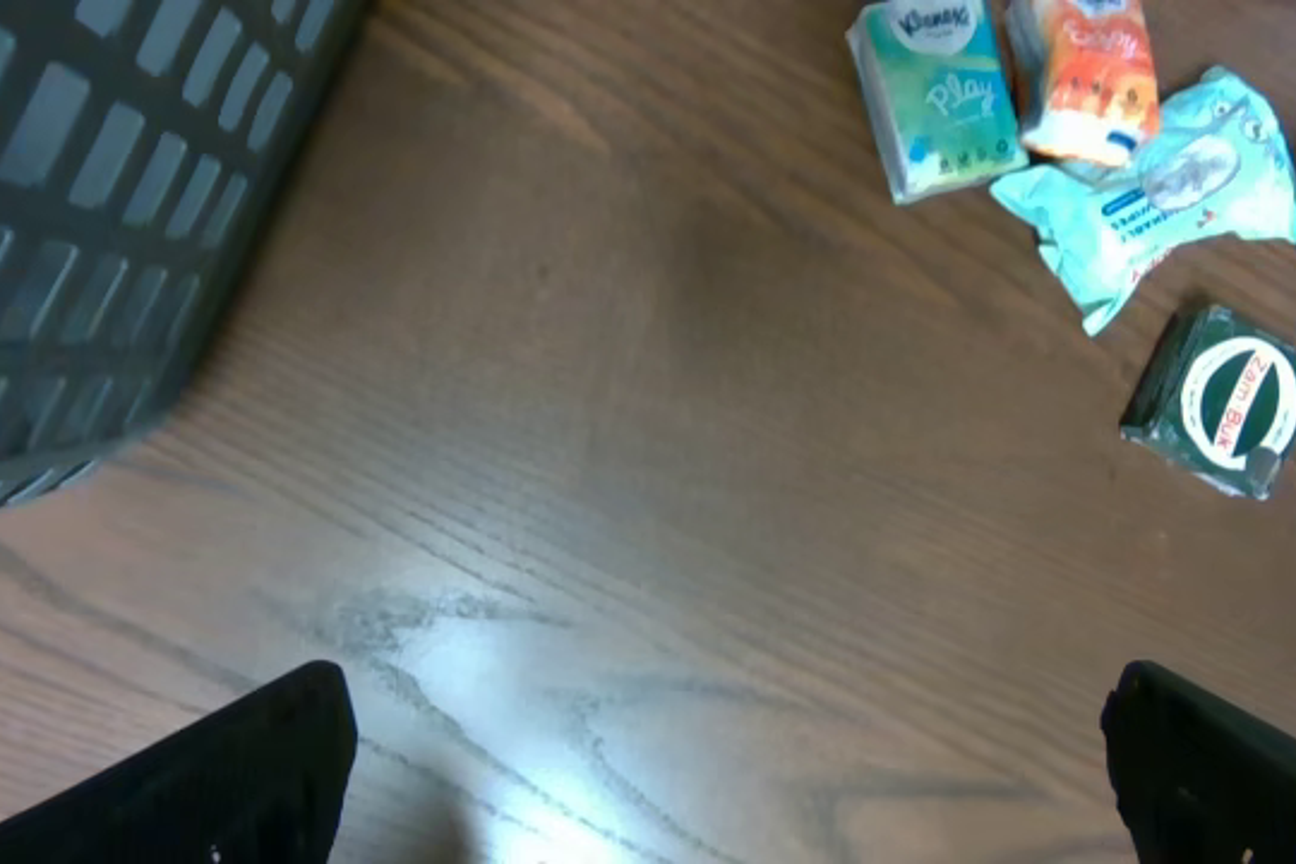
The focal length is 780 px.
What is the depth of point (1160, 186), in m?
0.305
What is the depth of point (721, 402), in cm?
32.3
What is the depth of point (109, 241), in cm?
19.8
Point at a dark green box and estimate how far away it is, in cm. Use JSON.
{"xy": [1222, 404], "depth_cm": 32.4}
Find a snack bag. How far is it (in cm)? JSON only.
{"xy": [1078, 37], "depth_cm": 29.0}
